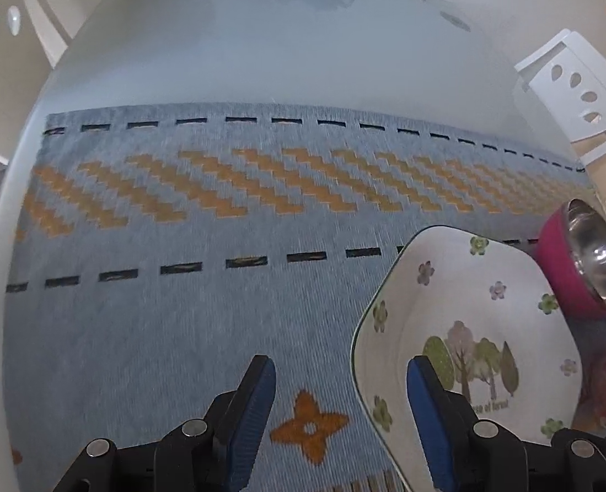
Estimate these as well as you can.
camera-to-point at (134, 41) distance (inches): 11.4
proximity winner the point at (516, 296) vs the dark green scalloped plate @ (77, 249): not found
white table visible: true
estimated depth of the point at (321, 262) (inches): 8.5
